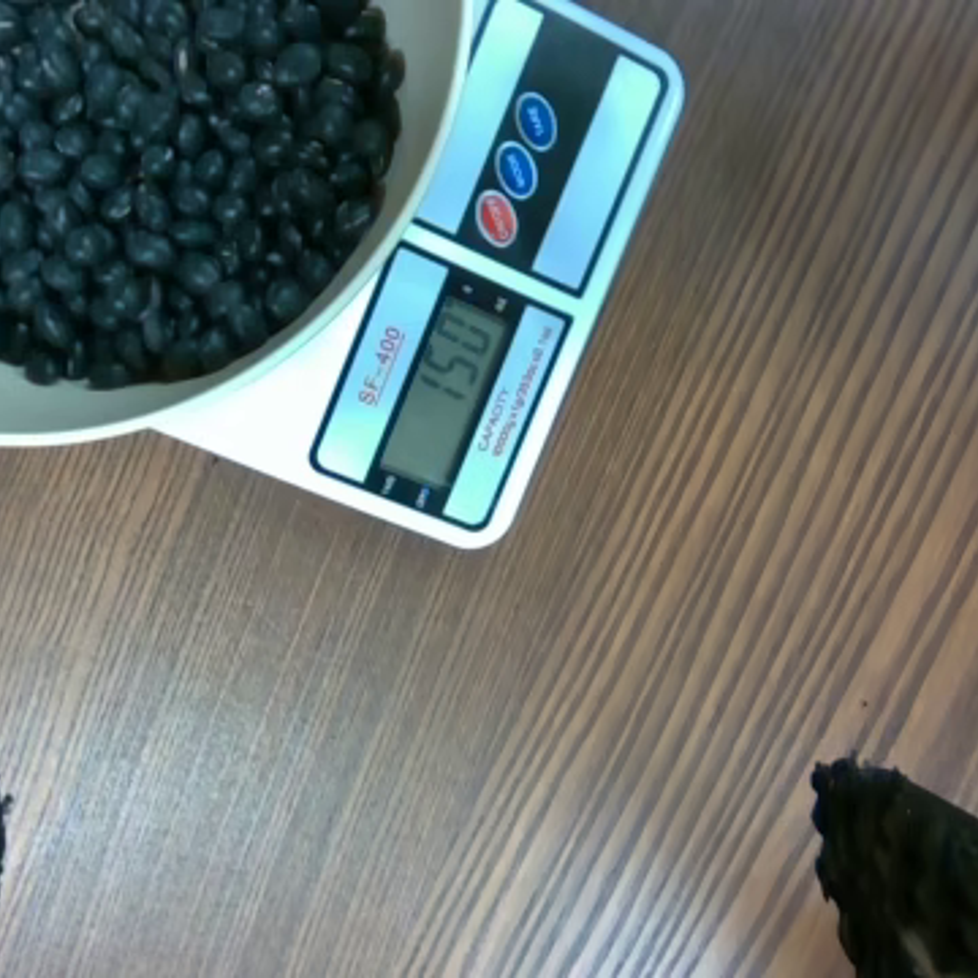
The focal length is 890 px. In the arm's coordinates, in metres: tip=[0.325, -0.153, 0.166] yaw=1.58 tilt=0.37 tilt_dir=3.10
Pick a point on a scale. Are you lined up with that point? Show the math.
Scale: pixel (403, 419)
Going straight down, the gripper lands at: (417, 548)
Offset right in the picture ≈ -0.005 m
Offset up in the picture ≈ 0.040 m
Picture right, in the arm's axes = (cos(yaw), sin(yaw)) = (cos(1.58), sin(1.58)) = (-0.009, 1.000)
Picture up, in the arm's axes = (-sin(yaw), cos(yaw)) = (-1.000, -0.009)
Move = offset right * picture right + offset up * picture up = -0.005 * (-0.009, 1.000) + 0.040 * (-1.000, -0.009) = (-0.040, -0.005) m
Target = tip + move = (0.325, -0.153) + (-0.040, -0.005) = (0.285, -0.158) m
Distance to move = sqrt((-0.040)^2 + (-0.005)^2) = 0.040 m
Lined up (within 0.02 m)? 0.040 >= 0.02, so no
